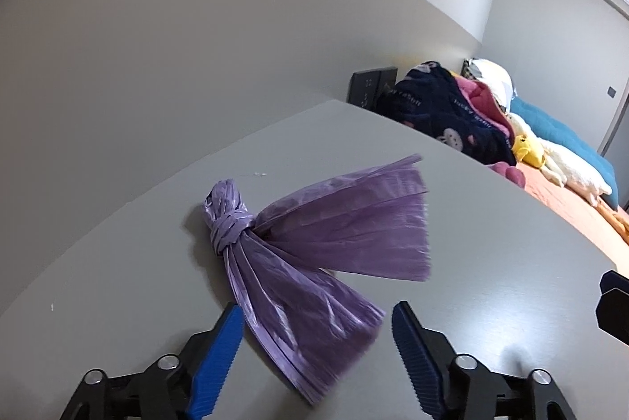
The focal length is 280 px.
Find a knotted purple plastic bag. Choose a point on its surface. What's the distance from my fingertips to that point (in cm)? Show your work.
Where the fingertips would meet: pixel (319, 317), depth ≈ 13.1 cm
Knotted purple plastic bag: pixel (363, 221), depth ≈ 12.7 cm
Forward = object depth - fingertip depth = 12.7 - 13.1 = -0.4 cm
Right of the fingertips ≈ 2.1 cm
Down from the fingertips ≈ -4.6 cm
Distance = sqrt(forward^2 + right^2 + down^2) = sqrt((-0.4)^2 + 2.1^2 + (-4.6)^2) = 5.1 cm
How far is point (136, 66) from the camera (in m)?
0.13
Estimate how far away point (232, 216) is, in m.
0.16
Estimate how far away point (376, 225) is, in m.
0.12
